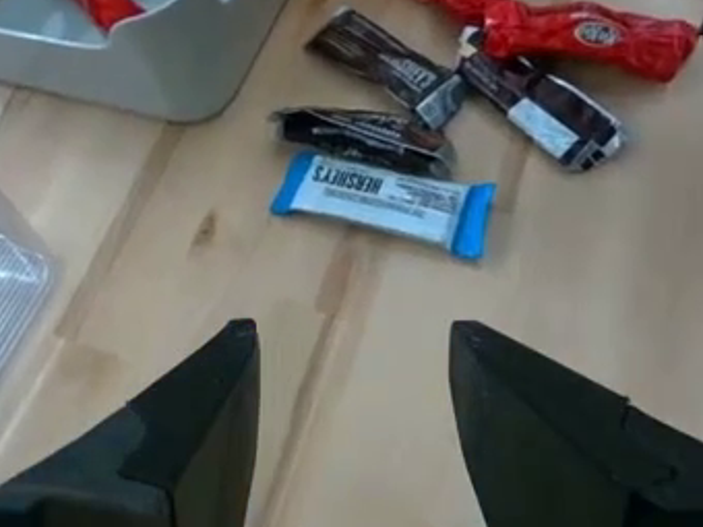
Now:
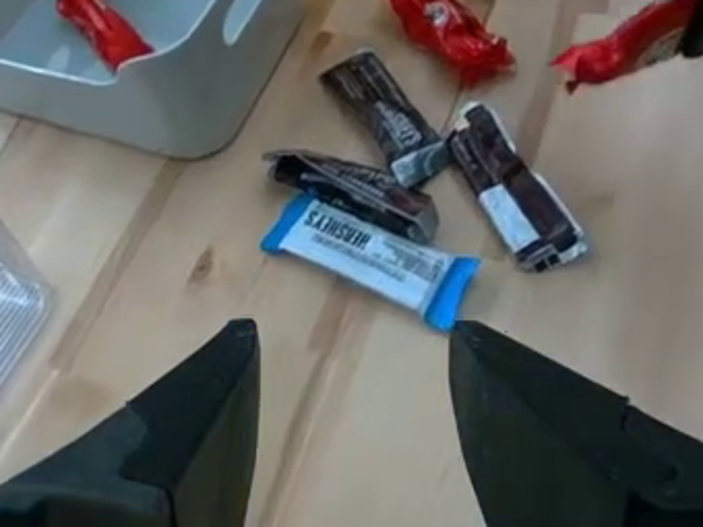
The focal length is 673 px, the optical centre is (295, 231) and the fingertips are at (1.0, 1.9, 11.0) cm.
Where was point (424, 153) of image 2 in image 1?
[444, 90]
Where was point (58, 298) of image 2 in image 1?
[62, 268]
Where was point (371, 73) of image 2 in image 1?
[359, 30]
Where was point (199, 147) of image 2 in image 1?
[199, 109]
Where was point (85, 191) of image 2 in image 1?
[85, 159]
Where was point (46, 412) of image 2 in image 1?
[54, 382]
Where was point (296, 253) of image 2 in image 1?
[308, 209]
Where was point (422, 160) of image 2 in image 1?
[444, 97]
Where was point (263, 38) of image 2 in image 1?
out of view
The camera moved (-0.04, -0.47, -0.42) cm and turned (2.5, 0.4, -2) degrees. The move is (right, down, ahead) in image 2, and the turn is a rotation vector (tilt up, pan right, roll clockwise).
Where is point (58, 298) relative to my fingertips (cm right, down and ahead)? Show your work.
In image 1: (62, 268)
Lens distortion: small
Without the rotation = (62, 268) rotated by (-2.5, -0.4, 2) degrees = (54, 289)
Disparity in y = 289 − 298 = -9 px, too small to triangulate
Depth by eye ≈ 31.7 cm
Right of the camera = (x − centre x) × depth ÷ focal length = (58 − 295) × 31.7 ÷ 673 = -11.2 cm
Down from the camera = (y − centre y) × depth ÷ focal length = (298 − 231) × 31.7 ÷ 673 = 3.2 cm
From the fingertips = (right, down, depth) − fingertips = (-11.2, 3.2, 31.7) − (1.0, 1.9, 11.0) = (-12.2, 1.3, 20.7) cm
Between the fingers? no
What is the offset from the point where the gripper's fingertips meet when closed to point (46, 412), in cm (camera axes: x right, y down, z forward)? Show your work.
In image 1: (54, 382)
Lens distortion: small
Without the rotation = (54, 382) rotated by (-2.5, -0.4, 2) degrees = (40, 405)
Disparity in y = 405 − 412 = -7 px, too small to triangulate
Depth by eye ≈ 29.0 cm
Right of the camera = (x − centre x) × depth ÷ focal length = (46 − 295) × 29.0 ÷ 673 = -10.7 cm
Down from the camera = (y − centre y) × depth ÷ focal length = (412 − 231) × 29.0 ÷ 673 = 7.8 cm
From the fingertips = (right, down, depth) − fingertips = (-10.7, 7.8, 29.0) − (1.0, 1.9, 11.0) = (-11.7, 5.9, 18.0) cm
Between the fingers? no
